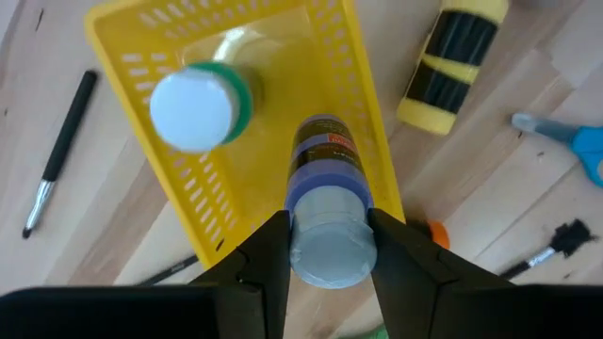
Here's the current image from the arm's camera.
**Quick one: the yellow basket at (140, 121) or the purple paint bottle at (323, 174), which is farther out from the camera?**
the yellow basket

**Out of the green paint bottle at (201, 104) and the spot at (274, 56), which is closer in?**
the green paint bottle at (201, 104)

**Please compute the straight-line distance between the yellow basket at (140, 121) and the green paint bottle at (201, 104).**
6.2 cm

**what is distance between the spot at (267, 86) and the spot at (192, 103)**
10.1 cm

